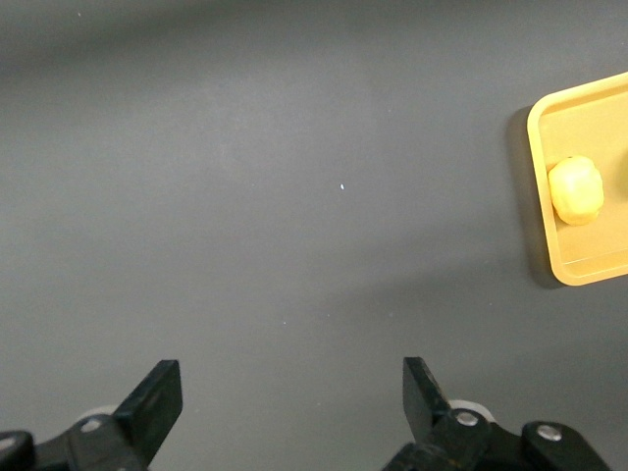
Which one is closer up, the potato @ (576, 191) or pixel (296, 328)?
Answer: The potato @ (576, 191).
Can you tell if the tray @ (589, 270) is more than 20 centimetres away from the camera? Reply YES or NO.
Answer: YES.
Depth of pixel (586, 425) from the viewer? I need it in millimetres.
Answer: About 594 millimetres.
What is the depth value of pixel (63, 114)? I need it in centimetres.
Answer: About 52.5 centimetres.
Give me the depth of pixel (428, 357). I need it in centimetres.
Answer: About 57.9 centimetres.
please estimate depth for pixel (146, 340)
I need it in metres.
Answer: About 0.585 metres.
